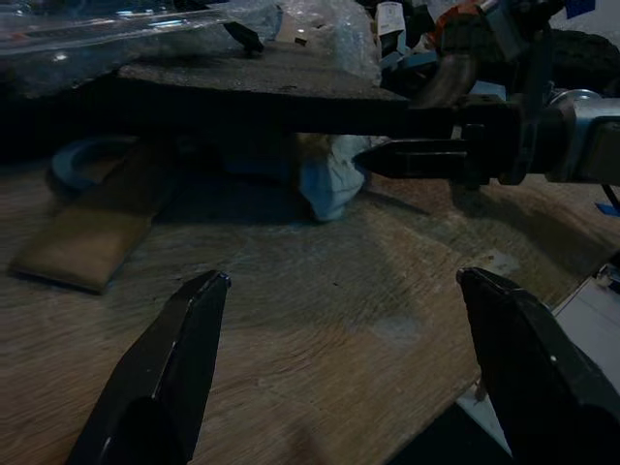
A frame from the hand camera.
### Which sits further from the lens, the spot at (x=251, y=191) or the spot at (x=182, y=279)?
the spot at (x=251, y=191)

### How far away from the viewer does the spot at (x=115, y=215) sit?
about 184 millimeters

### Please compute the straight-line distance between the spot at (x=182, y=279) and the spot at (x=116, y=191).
about 66 millimeters

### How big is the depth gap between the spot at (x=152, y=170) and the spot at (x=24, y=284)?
about 66 millimeters

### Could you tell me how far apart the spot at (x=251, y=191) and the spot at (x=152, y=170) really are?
about 54 millimeters

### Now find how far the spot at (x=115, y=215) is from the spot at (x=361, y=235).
about 123 millimeters

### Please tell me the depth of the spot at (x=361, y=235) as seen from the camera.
about 217 millimeters

